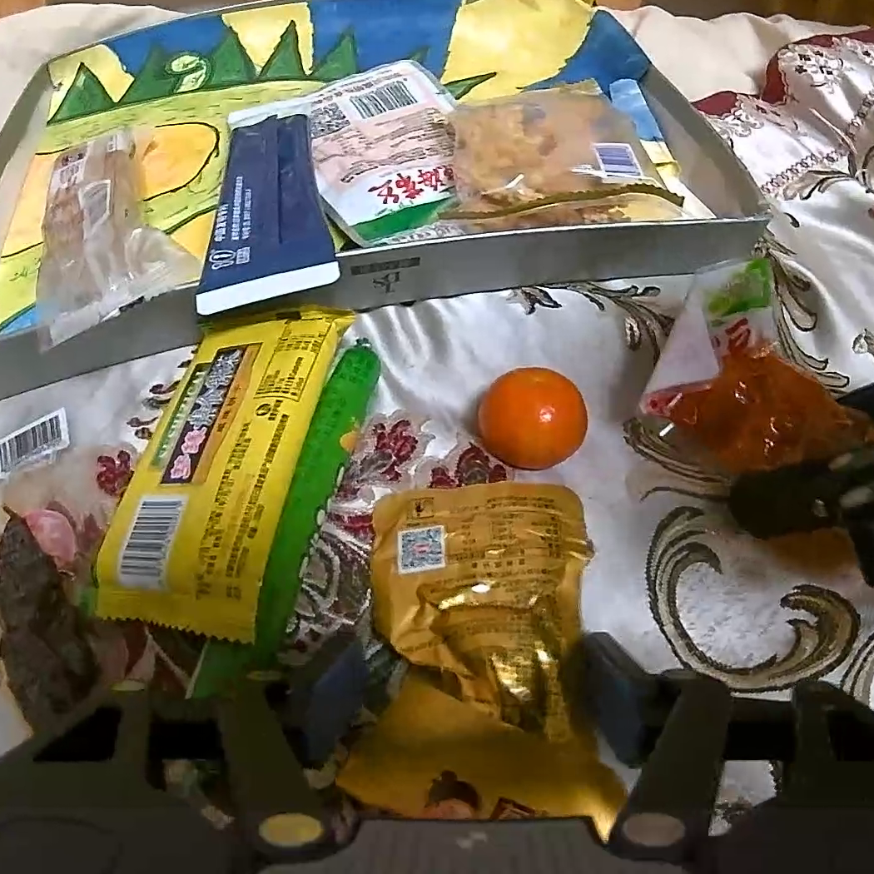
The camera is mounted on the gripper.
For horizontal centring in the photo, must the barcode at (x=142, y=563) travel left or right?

right

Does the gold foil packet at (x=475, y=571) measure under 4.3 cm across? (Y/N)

N

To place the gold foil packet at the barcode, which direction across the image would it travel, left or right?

left

